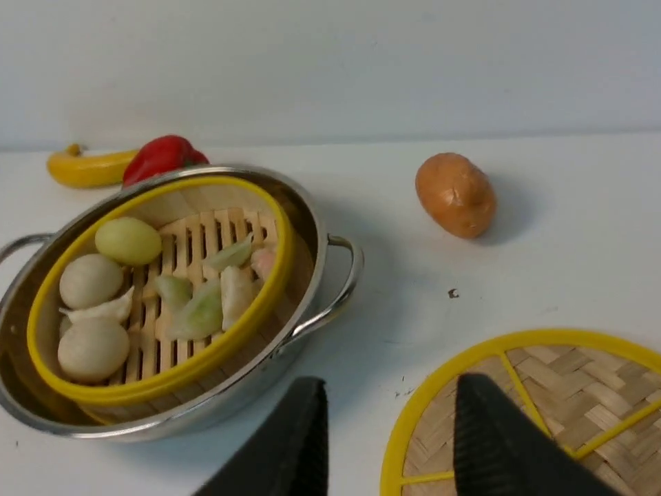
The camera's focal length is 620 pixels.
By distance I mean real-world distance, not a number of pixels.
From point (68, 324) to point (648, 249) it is 0.47 meters.
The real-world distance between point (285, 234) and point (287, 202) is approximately 0.07 meters.
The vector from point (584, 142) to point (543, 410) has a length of 0.32 meters.
